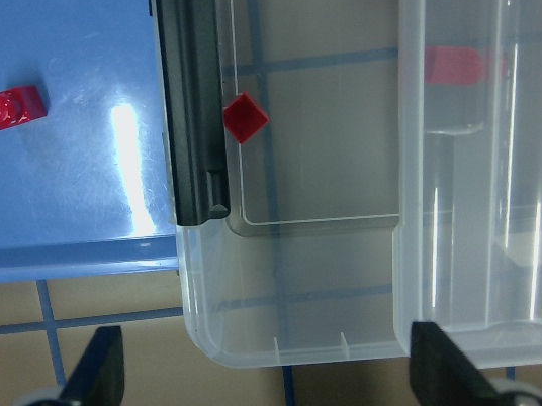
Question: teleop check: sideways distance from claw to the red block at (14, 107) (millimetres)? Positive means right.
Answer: -192

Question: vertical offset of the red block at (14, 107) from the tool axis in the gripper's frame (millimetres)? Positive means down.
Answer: -79

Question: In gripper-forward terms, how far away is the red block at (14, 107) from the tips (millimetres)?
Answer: 240

